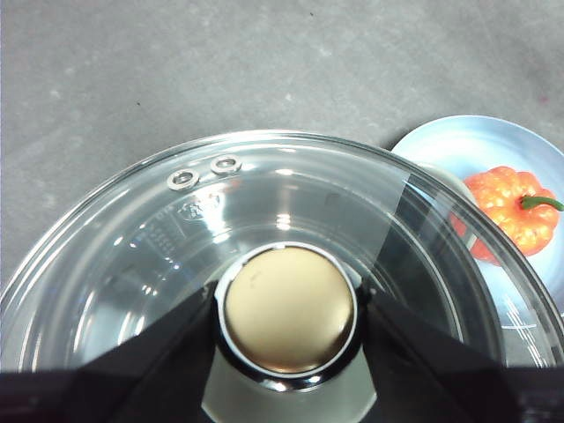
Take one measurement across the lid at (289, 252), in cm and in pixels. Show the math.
True span: about 20.8 cm
Opposite edges: (31, 252), (518, 252)
Apparent span = 518 - 31 = 487 px
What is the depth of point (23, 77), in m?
0.44
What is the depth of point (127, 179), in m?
0.19
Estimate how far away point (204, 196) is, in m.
0.20
